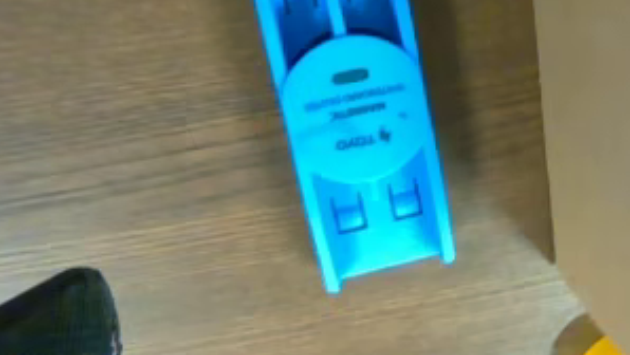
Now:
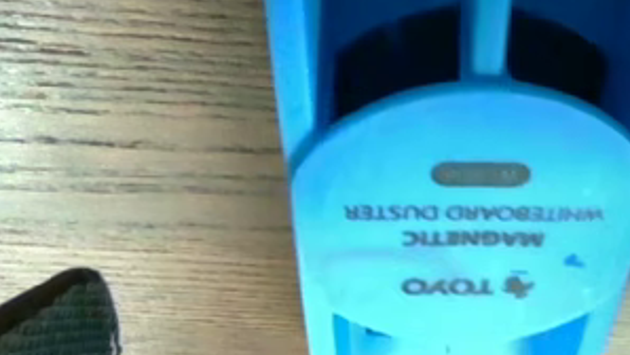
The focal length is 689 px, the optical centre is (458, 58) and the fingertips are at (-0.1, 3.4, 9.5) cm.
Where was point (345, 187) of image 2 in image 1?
[302, 95]
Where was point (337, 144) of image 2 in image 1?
[294, 74]
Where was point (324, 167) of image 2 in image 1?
[292, 87]
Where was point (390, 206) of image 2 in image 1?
[321, 100]
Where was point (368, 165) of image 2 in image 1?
[308, 82]
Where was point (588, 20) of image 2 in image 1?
[377, 23]
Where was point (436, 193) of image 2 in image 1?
[336, 89]
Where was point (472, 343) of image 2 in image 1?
[376, 176]
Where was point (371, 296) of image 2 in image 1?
[325, 154]
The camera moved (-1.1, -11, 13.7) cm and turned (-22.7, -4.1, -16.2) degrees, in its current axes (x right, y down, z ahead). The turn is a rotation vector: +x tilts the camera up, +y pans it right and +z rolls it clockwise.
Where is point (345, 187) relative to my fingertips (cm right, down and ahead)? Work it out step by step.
In image 1: (302, 95)
Lens distortion: small
With the camera's turn undone = (302, 95) rotated by (22.7, 4.1, 16.2) degrees = (380, -225)
Disparity in y = -225 - 187 = -412 px
Pixels from centre = -225 - 58 = -283 px
Depth = (focal length * move down - pixels from centre * move ahead) / disparity = (689 * (-11) - (-283) * 13.7) / (-412) = (-7579 - (-3877.1)) / (-412) = -3701.9 / (-412) = 9.0 cm
Right of the camera = (x - centre x) * depth / focal length = (345 - 458) * 9.0 / 689 = -1.5 cm
Down from the camera = (y - centre y) * depth / focal length = (187 - 58) * 9.0 / 689 = 1.7 cm
From the fingertips = (right, down, depth) - fingertips = (-1.5, 1.7, 9.0) - (-0.1, 3.4, 9.5) = (-1.4, -1.7, -0.5) cm
If I closed now, would that point be between the fingertips? maybe
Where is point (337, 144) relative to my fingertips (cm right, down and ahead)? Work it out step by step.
In image 1: (294, 74)
Lens distortion: small
With the camera's turn undone = (294, 74) rotated by (22.7, 4.1, 16.2) degrees = (376, -251)
Disparity in y = -251 - 144 = -395 px
Pixels from centre = -251 - 58 = -309 px
Depth = (focal length * move down - pixels from centre * move ahead) / disparity = (689 * (-11) - (-309) * 13.7) / (-395) = (-7579 - (-4233.3)) / (-395) = -3345.7 / (-395) = 8.5 cm
Right of the camera = (x - centre x) * depth / focal length = (337 - 458) * 8.5 / 689 = -1.5 cm
Down from the camera = (y - centre y) * depth / focal length = (144 - 58) * 8.5 / 689 = 1.1 cm
From the fingertips = (right, down, depth) - fingertips = (-1.5, 1.1, 8.5) - (-0.1, 3.4, 9.5) = (-1.4, -2.3, -1.0) cm
If I closed now, would that point be between the fingertips? no
